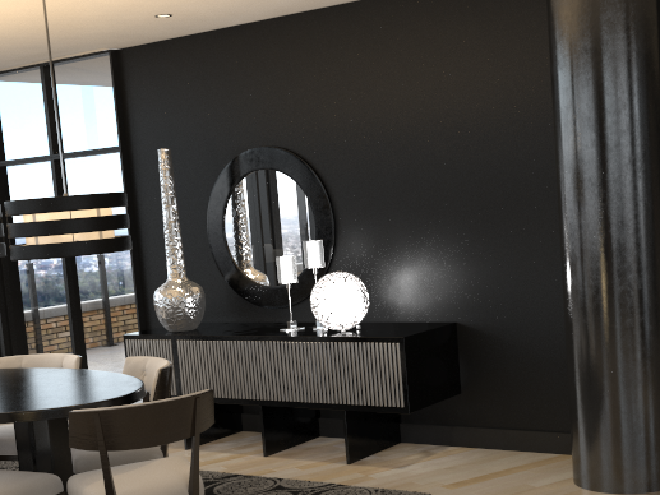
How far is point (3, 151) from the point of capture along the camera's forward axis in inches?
354

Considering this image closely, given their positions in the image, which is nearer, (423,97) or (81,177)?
(423,97)

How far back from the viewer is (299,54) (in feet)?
23.8

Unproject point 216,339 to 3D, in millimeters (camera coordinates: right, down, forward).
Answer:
(-717, 586, 7088)

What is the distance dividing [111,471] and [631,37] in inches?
123

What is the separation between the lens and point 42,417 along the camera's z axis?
191 inches

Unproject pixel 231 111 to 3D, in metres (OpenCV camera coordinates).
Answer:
(-0.66, -0.90, 7.62)

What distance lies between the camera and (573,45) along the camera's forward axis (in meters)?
5.46

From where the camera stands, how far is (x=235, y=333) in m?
7.10

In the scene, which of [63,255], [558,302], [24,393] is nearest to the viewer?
[63,255]

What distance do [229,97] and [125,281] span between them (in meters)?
1.67

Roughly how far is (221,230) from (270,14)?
1.48 metres

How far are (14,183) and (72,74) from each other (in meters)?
1.08

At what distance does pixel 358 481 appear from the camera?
6164 mm

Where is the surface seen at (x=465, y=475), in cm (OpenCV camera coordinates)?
(74, 125, 611)

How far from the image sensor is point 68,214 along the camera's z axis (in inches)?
193

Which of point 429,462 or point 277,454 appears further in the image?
point 277,454

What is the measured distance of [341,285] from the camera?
21.6 feet

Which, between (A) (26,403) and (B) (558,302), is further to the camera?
(B) (558,302)

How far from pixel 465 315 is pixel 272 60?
2101mm

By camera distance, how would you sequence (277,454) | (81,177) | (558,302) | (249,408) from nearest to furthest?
1. (558,302)
2. (277,454)
3. (249,408)
4. (81,177)

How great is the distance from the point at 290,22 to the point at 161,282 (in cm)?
212

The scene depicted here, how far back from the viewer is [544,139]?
633 cm
